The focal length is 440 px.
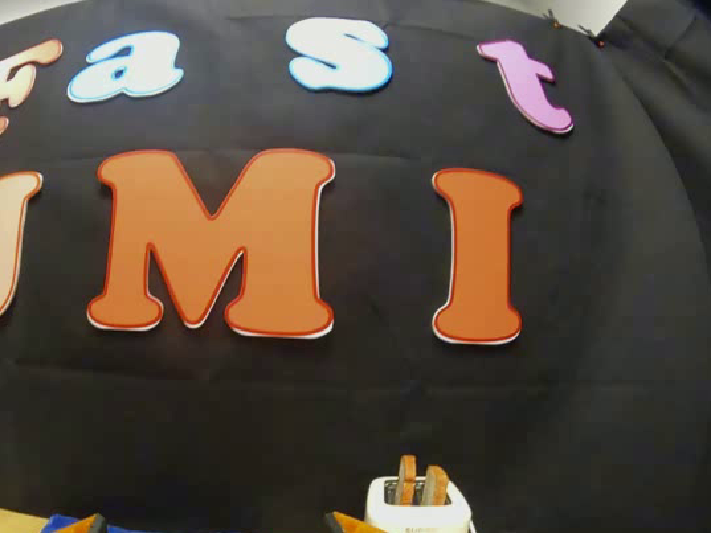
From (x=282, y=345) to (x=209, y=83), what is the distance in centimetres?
52.2

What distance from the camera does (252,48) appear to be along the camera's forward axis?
699mm

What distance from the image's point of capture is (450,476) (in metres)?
0.550

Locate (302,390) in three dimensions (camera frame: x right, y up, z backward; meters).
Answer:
(-0.066, -0.186, -0.534)

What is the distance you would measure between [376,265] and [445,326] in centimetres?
13.4

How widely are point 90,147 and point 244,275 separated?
0.370 metres

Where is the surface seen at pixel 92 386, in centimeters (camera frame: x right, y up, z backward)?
(-36.1, -18.6, -47.9)

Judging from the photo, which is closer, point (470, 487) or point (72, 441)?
point (72, 441)

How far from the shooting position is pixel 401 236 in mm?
602

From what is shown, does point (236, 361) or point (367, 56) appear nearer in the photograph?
point (236, 361)

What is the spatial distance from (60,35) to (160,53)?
0.298m

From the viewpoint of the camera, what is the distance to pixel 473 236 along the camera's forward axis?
0.617 m

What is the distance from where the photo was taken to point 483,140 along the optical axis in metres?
0.697

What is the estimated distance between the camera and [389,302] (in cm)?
57.7

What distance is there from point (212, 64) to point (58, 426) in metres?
0.756

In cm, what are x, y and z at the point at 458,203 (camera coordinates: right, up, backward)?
(16.2, 11.2, -62.9)

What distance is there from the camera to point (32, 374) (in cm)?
46.1

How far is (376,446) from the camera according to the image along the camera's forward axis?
1.781 ft

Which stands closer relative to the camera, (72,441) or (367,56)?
(72,441)

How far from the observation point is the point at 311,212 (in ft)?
1.925

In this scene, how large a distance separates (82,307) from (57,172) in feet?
0.899
